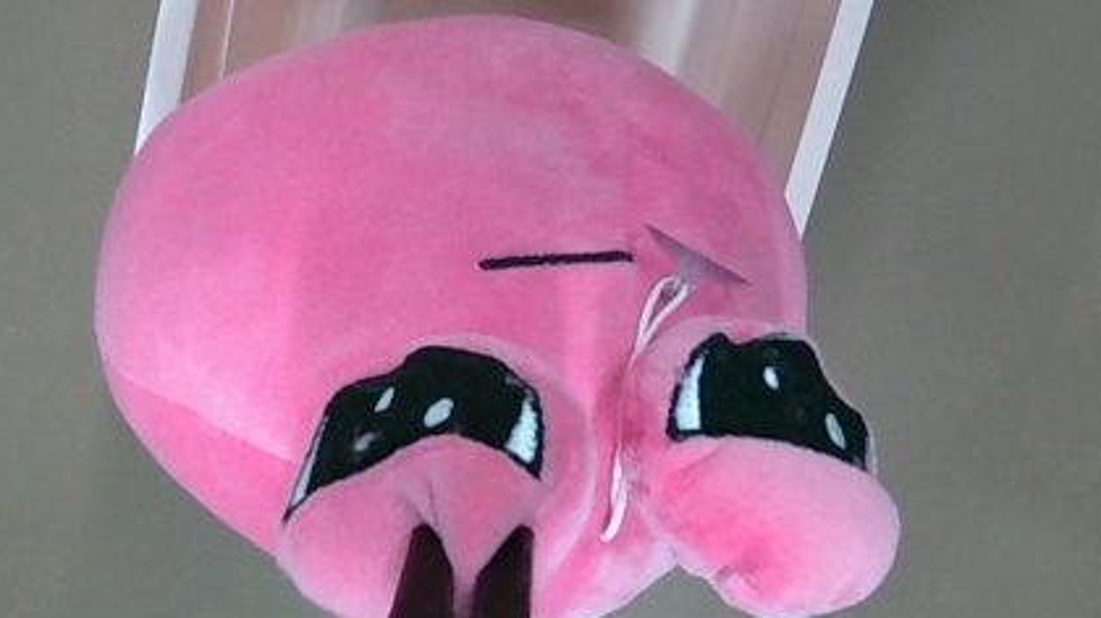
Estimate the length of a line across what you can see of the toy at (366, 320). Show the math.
Physical span: about 15.6 cm
Endpoints: (98, 324), (803, 315)
Span in pixels = sqrt((803 - 98)^2 + (324 - 315)^2) = 705 px
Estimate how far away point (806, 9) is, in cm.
39.0
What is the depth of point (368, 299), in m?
0.204
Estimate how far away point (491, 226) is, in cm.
20.7
